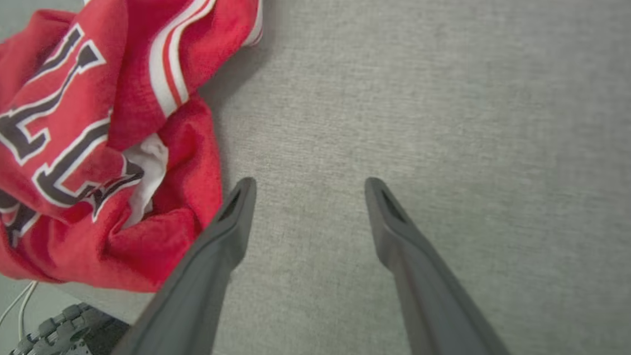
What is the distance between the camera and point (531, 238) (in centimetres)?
12.6

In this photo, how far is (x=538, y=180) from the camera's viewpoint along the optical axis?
12.8 centimetres

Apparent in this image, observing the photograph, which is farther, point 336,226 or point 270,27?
point 270,27

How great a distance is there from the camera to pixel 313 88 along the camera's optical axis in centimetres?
15.4

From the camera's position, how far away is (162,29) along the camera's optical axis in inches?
5.20

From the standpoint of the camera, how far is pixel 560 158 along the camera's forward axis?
127 millimetres

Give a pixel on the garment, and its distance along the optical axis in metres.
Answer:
[90, 139], 0.107 metres

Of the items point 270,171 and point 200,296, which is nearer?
point 200,296

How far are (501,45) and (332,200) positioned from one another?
0.119 m

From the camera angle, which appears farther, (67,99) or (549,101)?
(549,101)

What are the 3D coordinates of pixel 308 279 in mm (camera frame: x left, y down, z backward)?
(4, 53, -145)

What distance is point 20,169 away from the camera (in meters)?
0.109

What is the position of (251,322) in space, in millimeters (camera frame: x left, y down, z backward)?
(35, 80, -150)

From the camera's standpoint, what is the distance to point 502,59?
0.137 metres

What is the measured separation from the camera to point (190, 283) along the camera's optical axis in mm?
65

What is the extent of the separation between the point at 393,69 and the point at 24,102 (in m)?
0.179

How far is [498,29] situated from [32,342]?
2.140 ft
